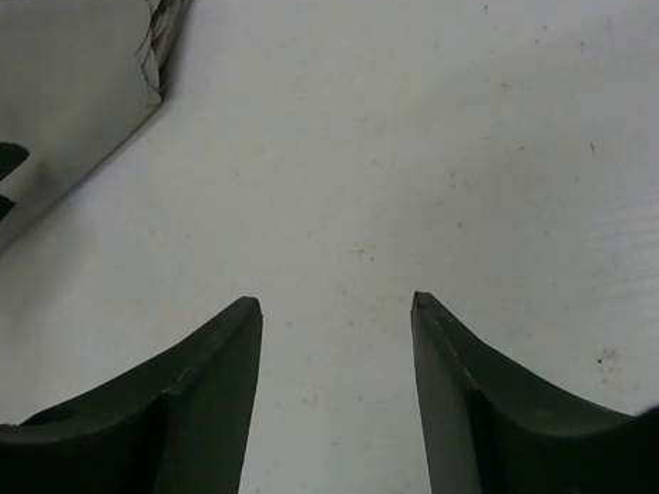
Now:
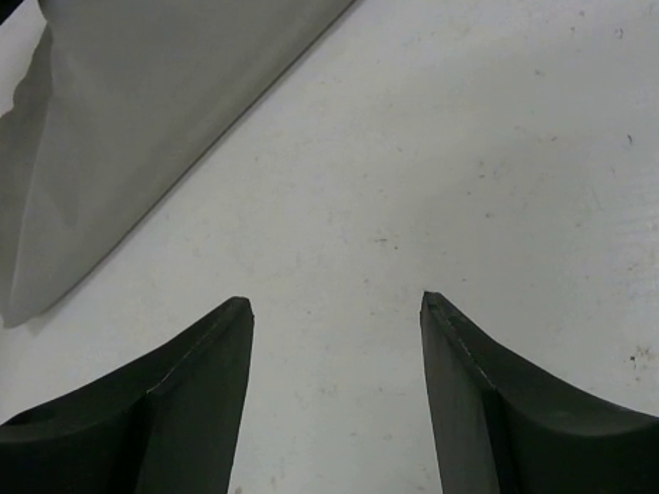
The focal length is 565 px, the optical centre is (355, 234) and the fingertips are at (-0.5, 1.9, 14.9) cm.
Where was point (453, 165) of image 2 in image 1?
[425, 177]
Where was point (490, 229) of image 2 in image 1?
[461, 238]
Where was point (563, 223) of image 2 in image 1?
[531, 231]
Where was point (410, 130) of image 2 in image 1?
[383, 143]
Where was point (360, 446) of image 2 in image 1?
[342, 455]
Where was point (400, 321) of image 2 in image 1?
[378, 330]
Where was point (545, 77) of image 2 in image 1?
[511, 89]
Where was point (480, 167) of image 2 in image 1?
[451, 178]
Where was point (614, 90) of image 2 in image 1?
[576, 100]
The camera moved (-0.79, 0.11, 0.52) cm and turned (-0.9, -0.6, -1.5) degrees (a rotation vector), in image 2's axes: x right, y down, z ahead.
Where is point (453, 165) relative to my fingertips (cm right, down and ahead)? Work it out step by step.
Match in image 1: (425, 177)
Lens distortion: small
Without the rotation = (425, 177) rotated by (0.9, 0.6, 1.5) degrees = (433, 170)
Parallax in x = 433 - 453 = -20 px
Pixels from centre = 433 - 355 = 78 px
Depth = (focal length * move right - pixels from centre * move ahead) / parallax = (565 * (-0.79) - 78 * 0.52) / (-20) = (-446.35 - 40.56) / (-20) = -486.91 / (-20) = 24.3 cm
Right of the camera = (x - centre x) * depth / focal length = (453 - 355) * 24.3 / 565 = 4.2 cm
Down from the camera = (y - centre y) * depth / focal length = (165 - 234) * 24.3 / 565 = -3.0 cm
Offset = (right, down, depth) - fingertips = (4.2, -3.0, 24.3) - (-0.5, 1.9, 14.9) = (4.7, -4.9, 9.4) cm
Between the fingers? no
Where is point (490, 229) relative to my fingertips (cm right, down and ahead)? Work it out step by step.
Match in image 1: (461, 238)
Lens distortion: small
Without the rotation = (461, 238) rotated by (0.9, 0.6, 1.5) degrees = (467, 232)
Parallax in x = 467 - 490 = -23 px
Pixels from centre = 467 - 355 = 112 px
Depth = (focal length * move right - pixels from centre * move ahead) / parallax = (565 * (-0.79) - 112 * 0.52) / (-23) = (-446.35 - 58.24) / (-23) = -504.59 / (-23) = 21.9 cm
Right of the camera = (x - centre x) * depth / focal length = (490 - 355) * 21.9 / 565 = 5.2 cm
Down from the camera = (y - centre y) * depth / focal length = (229 - 234) * 21.9 / 565 = -0.2 cm
Offset = (right, down, depth) - fingertips = (5.2, -0.2, 21.9) - (-0.5, 1.9, 14.9) = (5.7, -2.1, 7.0) cm
Between the fingers? no
